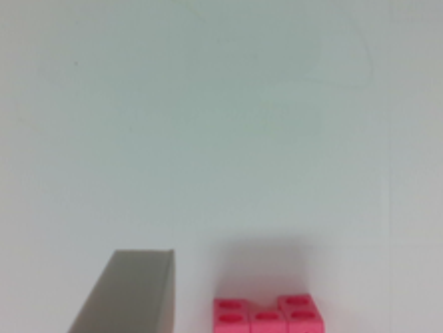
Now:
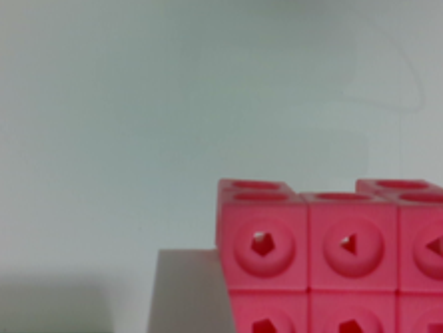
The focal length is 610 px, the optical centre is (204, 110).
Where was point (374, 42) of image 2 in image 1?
[331, 212]
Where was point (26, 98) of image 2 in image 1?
[82, 254]
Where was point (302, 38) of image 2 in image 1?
[280, 209]
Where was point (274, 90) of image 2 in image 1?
[260, 246]
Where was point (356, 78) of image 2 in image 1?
[319, 238]
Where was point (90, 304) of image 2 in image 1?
out of view
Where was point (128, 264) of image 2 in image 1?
out of view
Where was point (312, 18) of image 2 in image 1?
[287, 195]
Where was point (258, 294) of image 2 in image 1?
out of view
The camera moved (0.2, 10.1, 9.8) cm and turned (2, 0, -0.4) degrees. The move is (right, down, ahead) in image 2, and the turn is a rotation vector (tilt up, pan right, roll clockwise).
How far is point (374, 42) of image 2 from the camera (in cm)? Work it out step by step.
Same point in image 1: (331, 212)
Lens distortion: small
With the camera's turn undone = (331, 212) rotated by (-2, 0, 0.4) degrees = (331, 235)
Shift in y = 235 - 42 = 193 px
Pixels from centre = 235 - 110 = 125 px
Depth = (focal length * move down - pixels from centre * move ahead) / shift = (610 * 10.1 - 125 * 9.8) / 193 = (6161 - 1225) / 193 = 4936 / 193 = 25.6 cm
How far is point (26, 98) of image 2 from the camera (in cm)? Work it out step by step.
Same point in image 1: (82, 254)
Lens distortion: small
With the camera's turn undone = (82, 254) rotated by (-2, 0, 0.4) degrees = (80, 276)
Shift in y = 276 - 98 = 178 px
Pixels from centre = 276 - 110 = 166 px
Depth = (focal length * move down - pixels from centre * move ahead) / shift = (610 * 10.1 - 166 * 9.8) / 178 = (6161 - 1626.8) / 178 = 4534.2 / 178 = 25.5 cm
